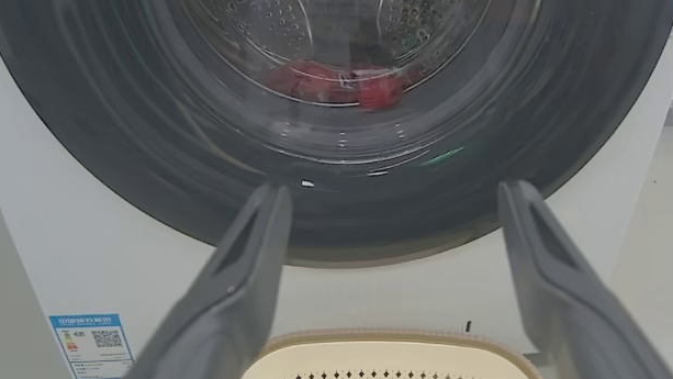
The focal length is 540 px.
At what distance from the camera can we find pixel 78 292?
51.4 centimetres

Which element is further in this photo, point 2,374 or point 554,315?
point 2,374

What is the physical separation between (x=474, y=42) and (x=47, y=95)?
32.1cm

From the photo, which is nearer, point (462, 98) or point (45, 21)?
point (45, 21)

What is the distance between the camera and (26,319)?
2.322 ft

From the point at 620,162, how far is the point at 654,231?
0.489 meters

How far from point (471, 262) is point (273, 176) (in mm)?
218

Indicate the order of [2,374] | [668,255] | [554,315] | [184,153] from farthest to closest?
[668,255], [2,374], [184,153], [554,315]

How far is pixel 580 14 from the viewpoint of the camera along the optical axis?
0.360m

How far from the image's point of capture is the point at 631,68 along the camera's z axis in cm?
36.6

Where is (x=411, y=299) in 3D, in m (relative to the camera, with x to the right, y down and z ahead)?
(0.077, 0.111, 0.543)

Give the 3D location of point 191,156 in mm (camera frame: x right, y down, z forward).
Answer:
(-107, -25, 413)

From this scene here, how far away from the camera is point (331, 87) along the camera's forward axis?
19.56 inches

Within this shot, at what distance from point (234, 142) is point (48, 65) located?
0.135 metres

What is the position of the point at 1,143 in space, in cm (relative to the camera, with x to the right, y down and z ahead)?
(-25.3, -3.5, 42.3)

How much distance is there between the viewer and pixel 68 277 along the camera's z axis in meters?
0.503

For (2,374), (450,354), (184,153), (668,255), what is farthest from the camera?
(668,255)

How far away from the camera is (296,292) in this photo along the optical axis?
0.527m

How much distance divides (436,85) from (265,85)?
0.152 meters

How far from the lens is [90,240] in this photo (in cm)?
48.1

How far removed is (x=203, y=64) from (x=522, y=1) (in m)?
0.254

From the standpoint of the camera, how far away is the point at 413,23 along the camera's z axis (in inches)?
17.66

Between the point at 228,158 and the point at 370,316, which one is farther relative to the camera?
the point at 370,316
